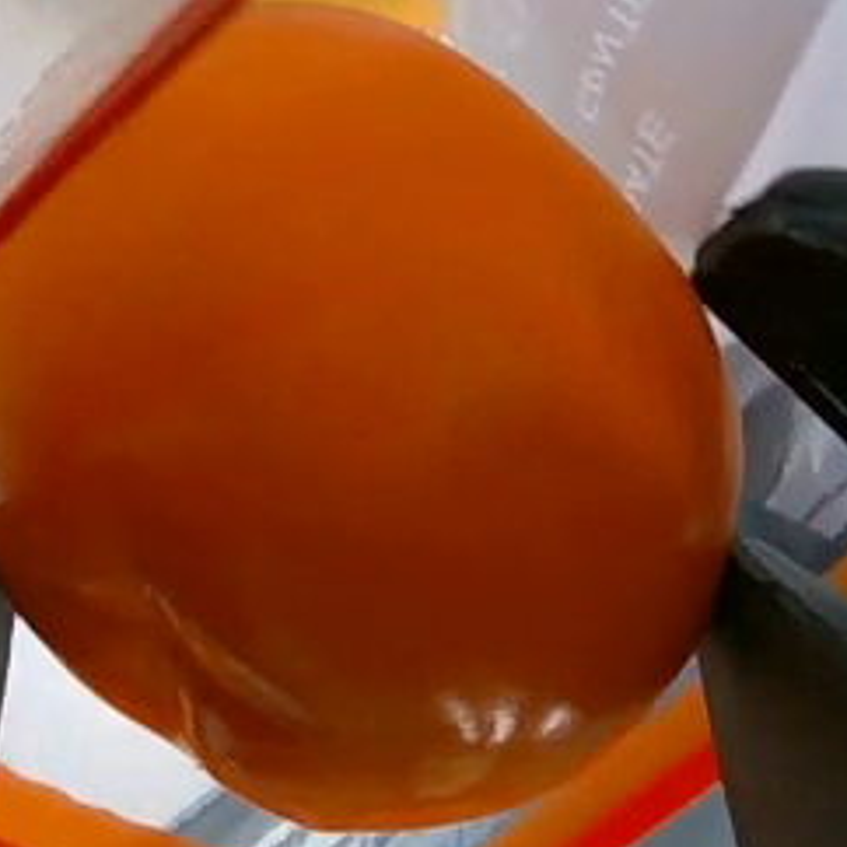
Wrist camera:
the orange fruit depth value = 115 mm
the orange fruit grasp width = 72 mm
